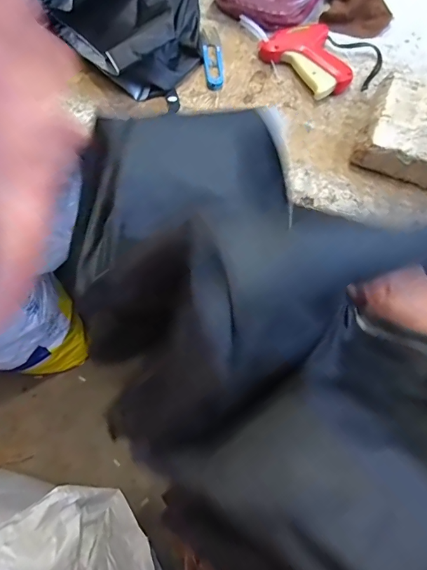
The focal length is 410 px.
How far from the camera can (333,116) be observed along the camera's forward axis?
0.528m

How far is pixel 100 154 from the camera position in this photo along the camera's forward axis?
0.779 ft

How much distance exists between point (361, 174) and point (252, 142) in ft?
0.848

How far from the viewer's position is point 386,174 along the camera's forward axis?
49.0cm

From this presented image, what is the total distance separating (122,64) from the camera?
48.0cm

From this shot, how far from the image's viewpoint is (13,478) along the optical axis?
3.176ft

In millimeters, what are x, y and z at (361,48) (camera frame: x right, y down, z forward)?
(211, -338, 568)

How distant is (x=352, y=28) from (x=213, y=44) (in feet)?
0.678

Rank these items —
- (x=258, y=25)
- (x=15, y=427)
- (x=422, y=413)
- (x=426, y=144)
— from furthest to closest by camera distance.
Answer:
(x=15, y=427) → (x=258, y=25) → (x=426, y=144) → (x=422, y=413)

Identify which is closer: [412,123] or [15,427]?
[412,123]

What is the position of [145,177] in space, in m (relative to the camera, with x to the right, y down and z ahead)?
(-0.038, -0.060, 0.225)

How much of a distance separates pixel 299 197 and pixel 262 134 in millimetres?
191

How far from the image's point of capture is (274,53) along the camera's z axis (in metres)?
0.549

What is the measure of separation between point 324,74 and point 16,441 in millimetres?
1177

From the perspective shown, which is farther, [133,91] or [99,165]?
[133,91]

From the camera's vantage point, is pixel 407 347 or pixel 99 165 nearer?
pixel 99 165

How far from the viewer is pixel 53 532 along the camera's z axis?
69.2 centimetres

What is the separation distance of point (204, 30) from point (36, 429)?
1.103m

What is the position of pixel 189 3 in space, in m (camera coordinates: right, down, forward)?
(-0.032, -0.384, 0.542)

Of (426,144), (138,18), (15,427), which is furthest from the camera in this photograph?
(15,427)

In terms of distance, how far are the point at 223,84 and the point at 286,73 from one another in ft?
0.300

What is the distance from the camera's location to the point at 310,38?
21.64 inches

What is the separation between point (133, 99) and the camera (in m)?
0.541
